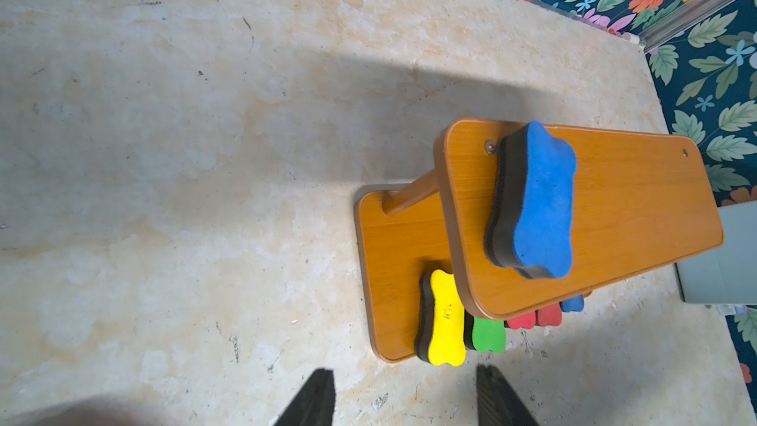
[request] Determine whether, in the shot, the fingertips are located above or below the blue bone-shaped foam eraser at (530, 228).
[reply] Below
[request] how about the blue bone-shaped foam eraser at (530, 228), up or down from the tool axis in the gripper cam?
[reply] Up
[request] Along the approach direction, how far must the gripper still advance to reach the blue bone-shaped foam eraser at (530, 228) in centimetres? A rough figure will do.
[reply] 6 centimetres
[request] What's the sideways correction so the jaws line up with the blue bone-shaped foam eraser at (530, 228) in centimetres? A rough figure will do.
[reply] Right 5 centimetres
